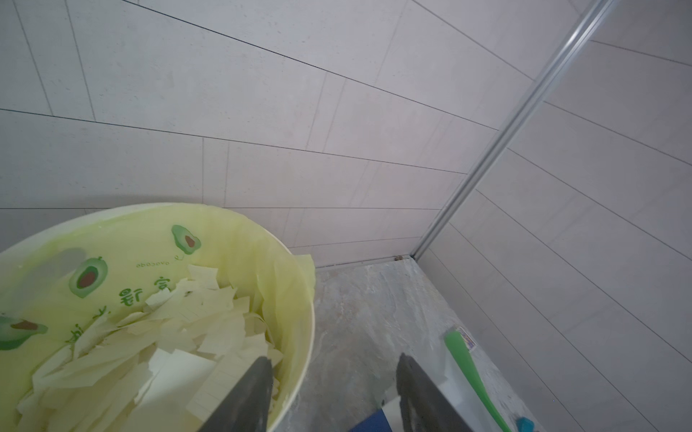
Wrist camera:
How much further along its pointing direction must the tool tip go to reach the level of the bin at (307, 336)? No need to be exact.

Roughly 10 cm.

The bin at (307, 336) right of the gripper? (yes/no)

No

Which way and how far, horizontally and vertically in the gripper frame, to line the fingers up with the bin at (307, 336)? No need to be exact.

Left by 3 cm / down by 11 cm.

